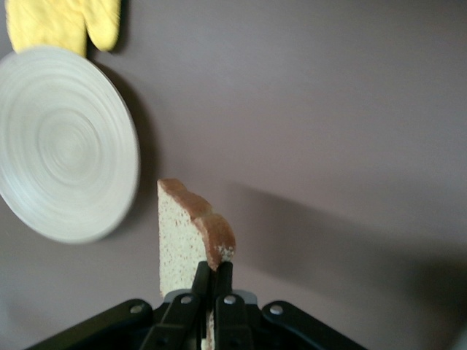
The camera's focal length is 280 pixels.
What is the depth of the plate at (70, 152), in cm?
44.9
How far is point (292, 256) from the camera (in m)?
0.40
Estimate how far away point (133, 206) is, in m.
0.46
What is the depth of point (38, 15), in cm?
39.8
